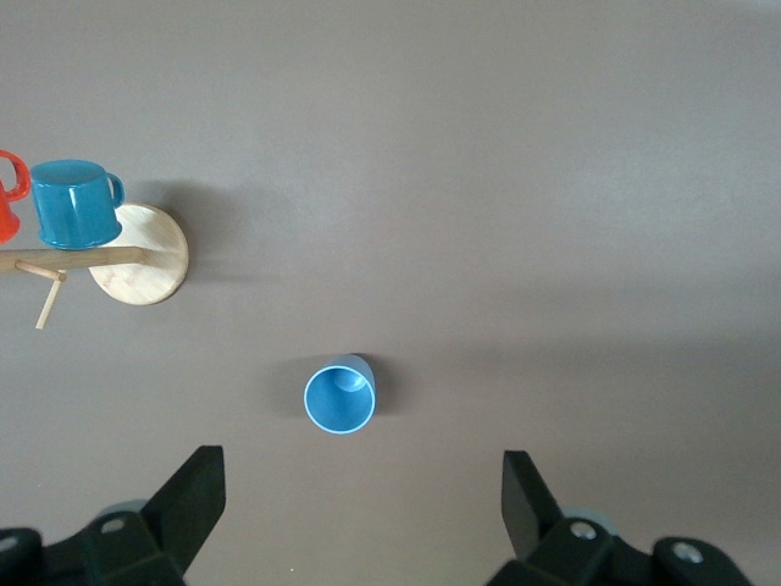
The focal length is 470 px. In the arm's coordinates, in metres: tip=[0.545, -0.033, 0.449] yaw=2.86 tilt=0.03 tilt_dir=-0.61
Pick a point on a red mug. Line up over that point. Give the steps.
Red mug: pixel (9, 220)
Going straight down, the gripper lands at: (396, 318)
Gap right in the image ≈ -0.289 m
Gap up in the image ≈ 0.113 m
Image right, in the arm's axes = (cos(yaw), sin(yaw)) = (cos(2.86), sin(2.86)) = (-0.961, 0.278)
Image up, in the arm's axes = (-sin(yaw), cos(yaw)) = (-0.278, -0.961)
Move = gap right × image right + gap up × image up = -0.289 × (-0.961, 0.278) + 0.113 × (-0.278, -0.961) = (0.246, -0.189) m
New position = tip + move = (0.545, -0.033) + (0.246, -0.189) = (0.791, -0.222) m
Distance to move = √(0.246² + (-0.189)²) = 0.310 m
Already lined up (within 0.02 m)? 0.310 ≥ 0.02, so no
